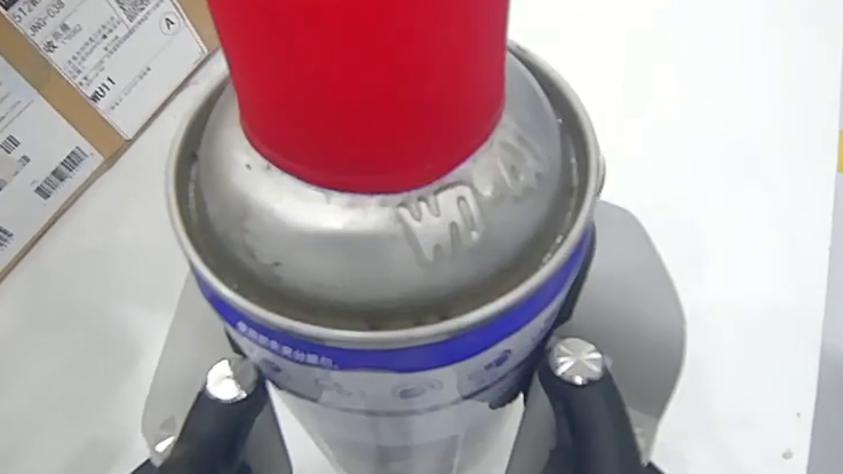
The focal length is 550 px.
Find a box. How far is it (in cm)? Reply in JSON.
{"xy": [48, 12], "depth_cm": 25.2}
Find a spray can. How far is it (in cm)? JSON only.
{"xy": [383, 191], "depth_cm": 6.7}
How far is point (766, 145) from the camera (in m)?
0.247
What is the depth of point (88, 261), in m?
0.287
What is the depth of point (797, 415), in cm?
19.4
